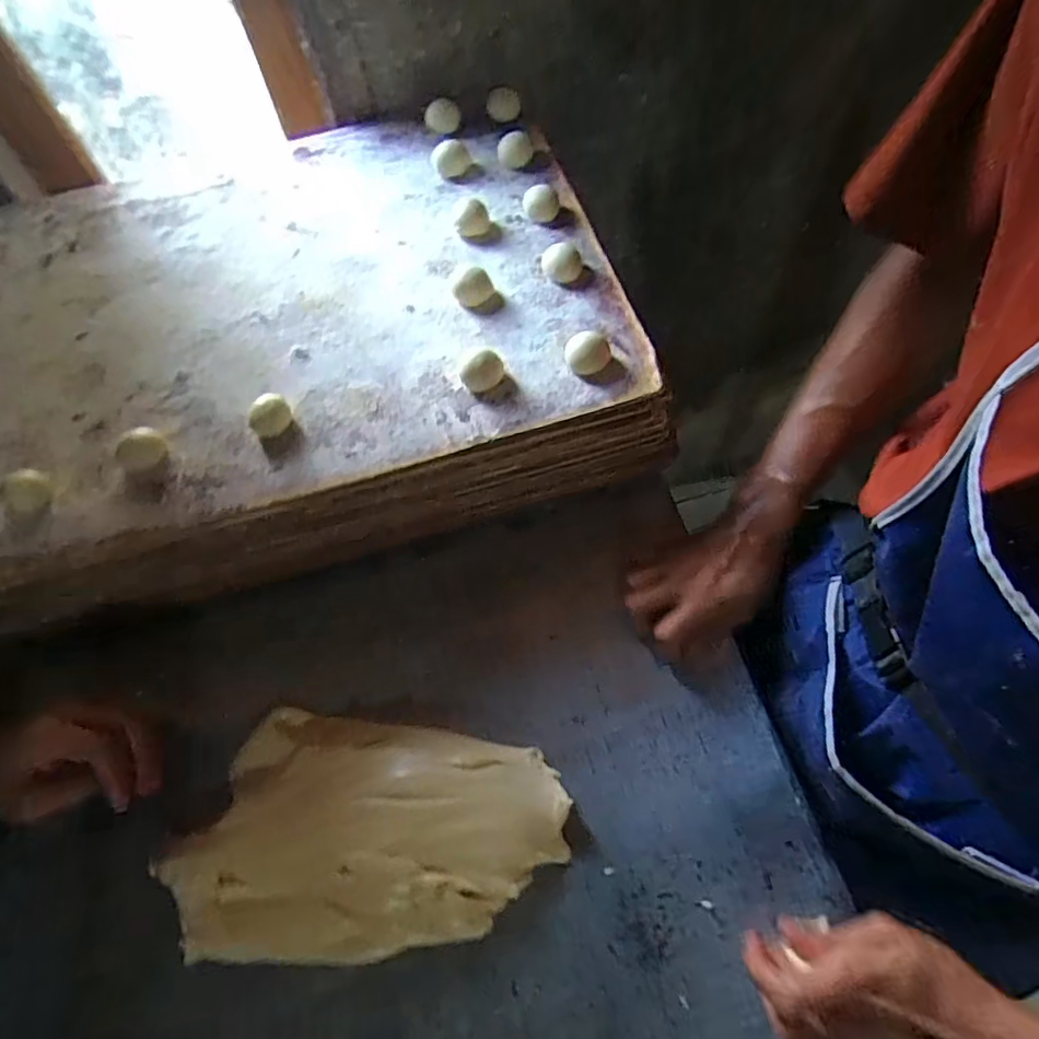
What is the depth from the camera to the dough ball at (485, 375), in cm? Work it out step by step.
Opposite edges: (461, 383), (503, 361)
True span across the view: about 3.6 cm
Apparent span = sqrt((503 - 461)^2 + (383 - 361)^2) = 47 px
Focal length: about 620 px
Depth = focal length * true span / apparent span = 620 * 3.6 / 47 = 47.5 cm
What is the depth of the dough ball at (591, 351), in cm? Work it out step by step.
Opposite edges: (563, 354), (612, 354)
True span across the view: about 3.7 cm
Apparent span = 612 - 563 = 49 px
Depth = focal length * true span / apparent span = 620 * 3.7 / 49 = 46.8 cm
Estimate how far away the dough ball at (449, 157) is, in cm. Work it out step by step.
Opposite edges: (430, 159), (473, 159)
True span across the view: about 4.1 cm
Apparent span = 473 - 430 = 43 px
Depth = focal length * true span / apparent span = 620 * 4.1 / 43 = 59.1 cm
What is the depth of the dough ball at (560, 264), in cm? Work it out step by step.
Opposite edges: (563, 241), (563, 286)
True span across the view: about 3.8 cm
Apparent span = 286 - 241 = 45 px
Depth = focal length * true span / apparent span = 620 * 3.8 / 45 = 52.4 cm
